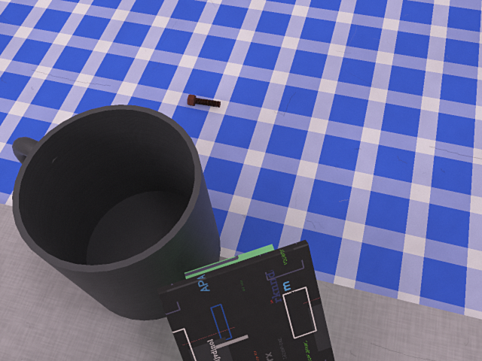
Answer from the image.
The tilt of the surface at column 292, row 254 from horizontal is 48°.
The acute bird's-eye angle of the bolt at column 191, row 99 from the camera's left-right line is 13°.
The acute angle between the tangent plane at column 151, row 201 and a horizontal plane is 0°.
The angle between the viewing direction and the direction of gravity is 29°.
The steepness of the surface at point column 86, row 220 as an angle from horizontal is 90°.
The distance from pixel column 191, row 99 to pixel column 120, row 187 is 0.09 meters.
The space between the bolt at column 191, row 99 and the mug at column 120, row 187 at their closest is 0.07 meters.
